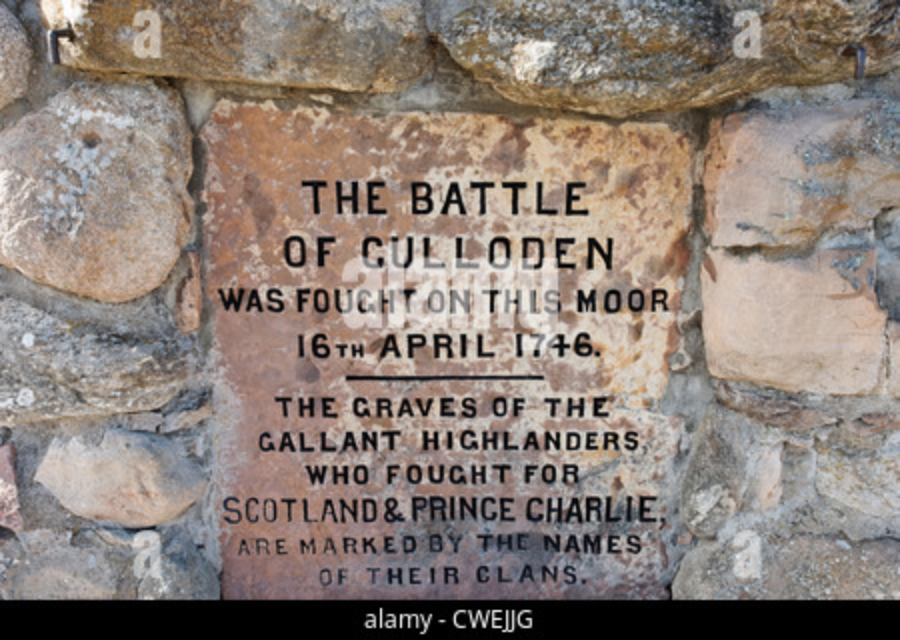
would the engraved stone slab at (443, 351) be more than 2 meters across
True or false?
False.
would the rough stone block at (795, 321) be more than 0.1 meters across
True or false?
True.
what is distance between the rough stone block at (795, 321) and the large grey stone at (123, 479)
~1.02 meters.
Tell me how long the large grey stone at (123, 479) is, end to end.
~0.25 meters.
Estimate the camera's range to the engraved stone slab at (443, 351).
~1.84 meters.
